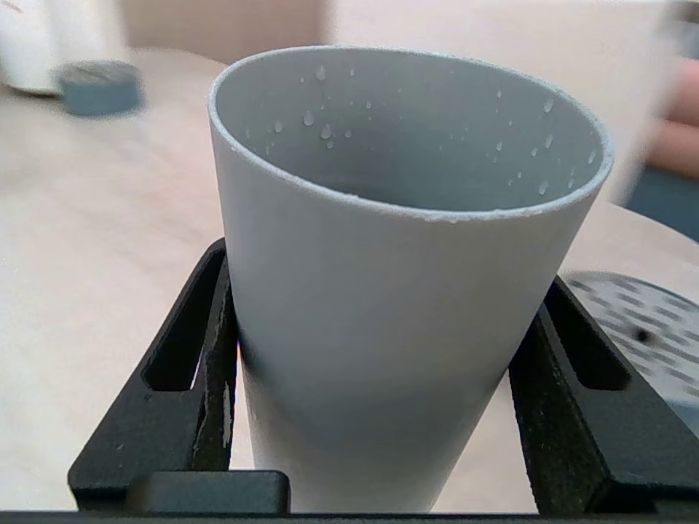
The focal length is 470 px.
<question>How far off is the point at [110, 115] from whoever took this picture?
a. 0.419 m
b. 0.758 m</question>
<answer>b.</answer>
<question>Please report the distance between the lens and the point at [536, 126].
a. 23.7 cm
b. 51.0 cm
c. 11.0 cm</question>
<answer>c.</answer>
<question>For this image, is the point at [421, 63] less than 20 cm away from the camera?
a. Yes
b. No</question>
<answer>a.</answer>
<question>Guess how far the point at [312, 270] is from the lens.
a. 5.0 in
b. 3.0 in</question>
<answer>b.</answer>
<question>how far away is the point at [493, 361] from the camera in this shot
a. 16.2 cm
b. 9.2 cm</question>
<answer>b.</answer>
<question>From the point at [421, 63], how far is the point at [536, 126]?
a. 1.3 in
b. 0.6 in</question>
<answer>a.</answer>
